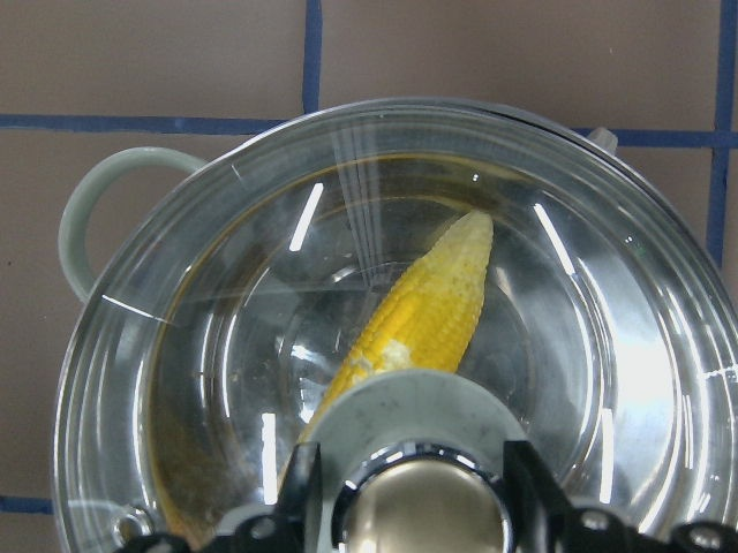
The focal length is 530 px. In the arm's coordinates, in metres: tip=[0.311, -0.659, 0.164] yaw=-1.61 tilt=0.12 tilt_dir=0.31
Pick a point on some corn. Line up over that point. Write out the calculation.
Corn: pixel (421, 327)
Where the gripper would land: (412, 473)
Gap right in the image ≈ 0.007 m
Gap up in the image ≈ 0.038 m
Image right, in the arm's axes = (cos(yaw), sin(yaw)) = (cos(-1.61), sin(-1.61)) = (-0.039, -0.999)
Image up, in the arm's axes = (-sin(yaw), cos(yaw)) = (0.999, -0.039)
Move = gap right · image right + gap up · image up = 0.007 · (-0.039, -0.999) + 0.038 · (0.999, -0.039) = (0.038, -0.008) m
Target = tip + move = (0.311, -0.659) + (0.038, -0.008) = (0.349, -0.667) m
Length of the move = √(0.038² + (-0.008)²) = 0.039 m
Lined up already (within 0.02 m)? 0.039 ≥ 0.02, so no
